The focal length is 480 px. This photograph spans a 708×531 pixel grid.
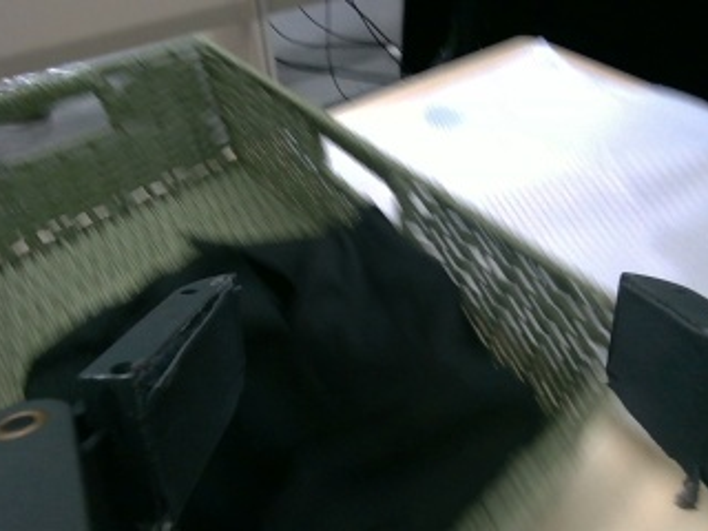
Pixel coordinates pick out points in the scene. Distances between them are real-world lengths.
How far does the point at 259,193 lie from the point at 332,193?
10.9 cm

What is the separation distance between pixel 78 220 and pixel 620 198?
18.46 inches

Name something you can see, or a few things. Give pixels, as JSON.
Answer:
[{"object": "black garment", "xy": [363, 366]}]

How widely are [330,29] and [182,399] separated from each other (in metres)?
2.158

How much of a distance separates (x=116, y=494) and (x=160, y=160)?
1.327 feet

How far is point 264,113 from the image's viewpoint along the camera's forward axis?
367mm

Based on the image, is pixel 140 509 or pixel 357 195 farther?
pixel 357 195

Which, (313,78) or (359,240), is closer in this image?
(359,240)

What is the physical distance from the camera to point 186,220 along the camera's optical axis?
0.410m

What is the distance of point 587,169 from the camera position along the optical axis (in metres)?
0.454

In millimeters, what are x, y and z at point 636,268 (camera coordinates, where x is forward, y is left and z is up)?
(358, -220, -3)

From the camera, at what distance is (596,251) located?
0.373 metres

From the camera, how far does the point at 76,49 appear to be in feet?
3.944

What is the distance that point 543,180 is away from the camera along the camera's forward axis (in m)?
0.442

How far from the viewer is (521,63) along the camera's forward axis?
2.033 feet

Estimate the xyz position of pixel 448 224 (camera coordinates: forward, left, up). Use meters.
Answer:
(0.261, -0.052, 0.022)

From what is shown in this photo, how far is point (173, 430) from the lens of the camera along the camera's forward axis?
0.235 feet

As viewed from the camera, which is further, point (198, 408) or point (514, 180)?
point (514, 180)
